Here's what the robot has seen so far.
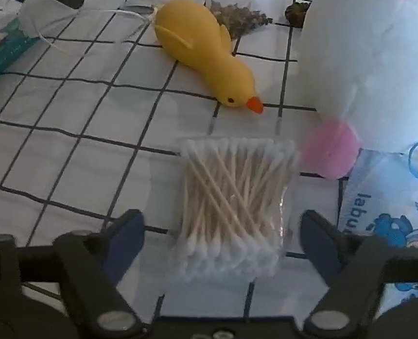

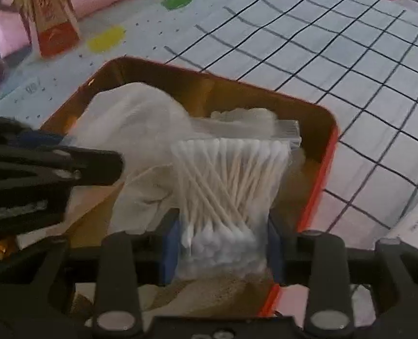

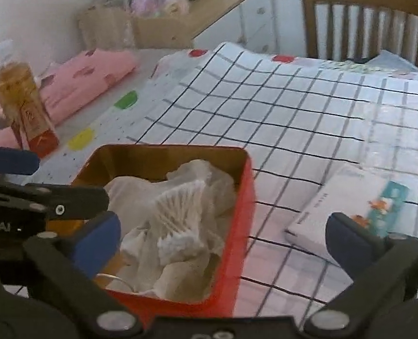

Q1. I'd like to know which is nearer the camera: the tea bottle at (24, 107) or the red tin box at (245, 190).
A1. The red tin box.

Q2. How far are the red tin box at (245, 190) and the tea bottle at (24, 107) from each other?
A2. 355 mm.

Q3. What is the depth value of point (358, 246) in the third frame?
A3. 102 mm.

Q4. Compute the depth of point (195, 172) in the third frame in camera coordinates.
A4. 375 mm.

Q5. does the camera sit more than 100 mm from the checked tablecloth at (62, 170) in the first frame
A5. Yep.

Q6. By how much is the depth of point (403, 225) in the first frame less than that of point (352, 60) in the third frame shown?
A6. 943 mm.

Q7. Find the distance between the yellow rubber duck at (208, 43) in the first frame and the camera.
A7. 216 mm.

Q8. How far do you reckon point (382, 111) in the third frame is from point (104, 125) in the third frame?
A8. 434 mm.

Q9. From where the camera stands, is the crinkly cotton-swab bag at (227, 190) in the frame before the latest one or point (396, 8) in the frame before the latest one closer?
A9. The crinkly cotton-swab bag at (227, 190) in the frame before the latest one.

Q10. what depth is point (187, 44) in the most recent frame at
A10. 774 mm.

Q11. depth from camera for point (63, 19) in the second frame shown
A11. 377 mm.

